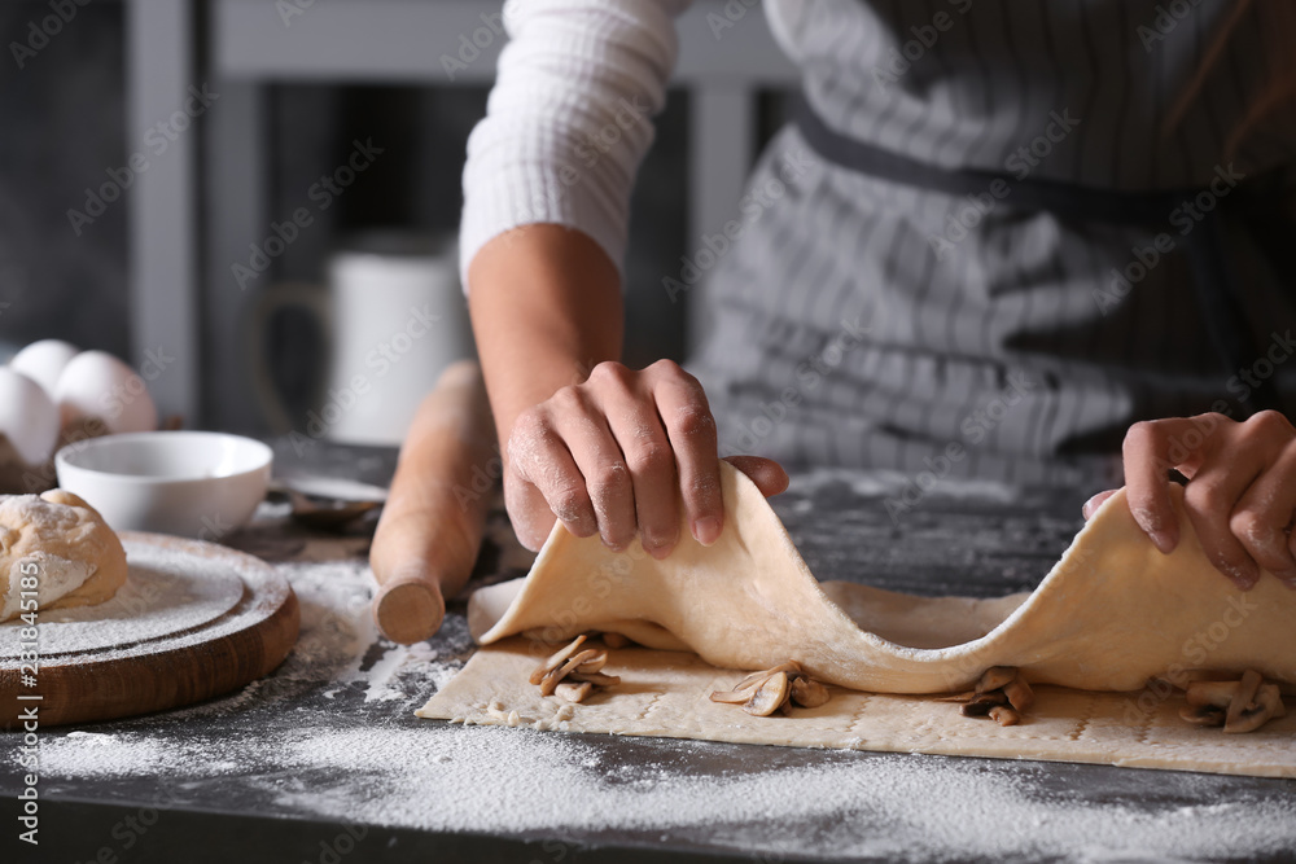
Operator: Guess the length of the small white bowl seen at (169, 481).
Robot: 10.3 centimetres
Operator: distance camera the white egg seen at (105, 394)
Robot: 97.8 centimetres
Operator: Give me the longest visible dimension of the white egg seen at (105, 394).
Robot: 5.6 centimetres
